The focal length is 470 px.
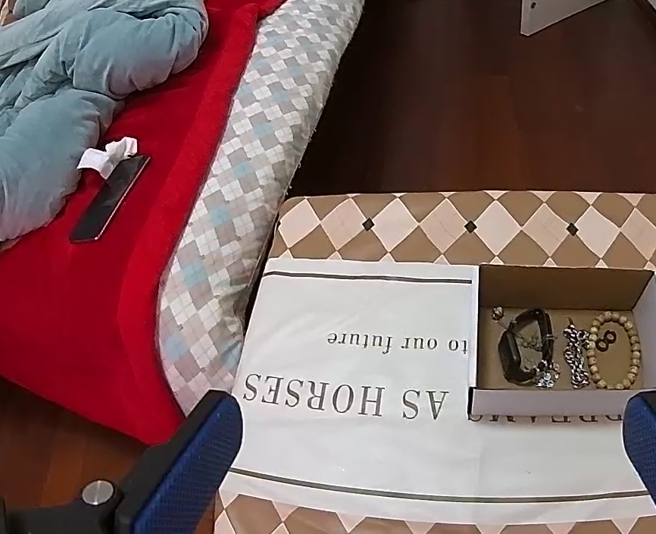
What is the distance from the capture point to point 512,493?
1.135 feet

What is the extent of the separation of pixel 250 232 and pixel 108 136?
37.5 centimetres

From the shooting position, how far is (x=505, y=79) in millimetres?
1421

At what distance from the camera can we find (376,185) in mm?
1233

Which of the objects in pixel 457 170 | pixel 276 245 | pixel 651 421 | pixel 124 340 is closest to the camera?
pixel 651 421

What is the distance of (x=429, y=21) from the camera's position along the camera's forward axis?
1764 mm

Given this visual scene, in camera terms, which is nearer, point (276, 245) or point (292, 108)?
point (276, 245)

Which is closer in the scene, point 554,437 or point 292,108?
point 554,437

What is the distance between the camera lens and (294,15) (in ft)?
3.012

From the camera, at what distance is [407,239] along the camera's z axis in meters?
0.532

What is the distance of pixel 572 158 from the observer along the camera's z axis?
115.2cm

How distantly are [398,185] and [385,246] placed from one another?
72.1 cm

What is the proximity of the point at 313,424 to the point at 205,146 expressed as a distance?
0.429 metres

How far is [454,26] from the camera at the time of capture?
5.601 feet

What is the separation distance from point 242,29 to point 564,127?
97.6 centimetres

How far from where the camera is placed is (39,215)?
0.612 metres

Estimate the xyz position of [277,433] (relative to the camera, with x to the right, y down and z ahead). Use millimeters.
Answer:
(-54, 159, 431)

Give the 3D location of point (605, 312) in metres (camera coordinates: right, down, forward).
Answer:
(0.279, 0.049, 0.410)

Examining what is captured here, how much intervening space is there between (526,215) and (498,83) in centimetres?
111.6

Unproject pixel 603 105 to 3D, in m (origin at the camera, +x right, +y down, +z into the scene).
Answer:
(0.877, -0.536, 1.258)

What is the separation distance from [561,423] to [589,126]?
1177mm

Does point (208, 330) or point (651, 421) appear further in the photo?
point (208, 330)

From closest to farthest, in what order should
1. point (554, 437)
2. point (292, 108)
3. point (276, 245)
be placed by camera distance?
1. point (554, 437)
2. point (276, 245)
3. point (292, 108)
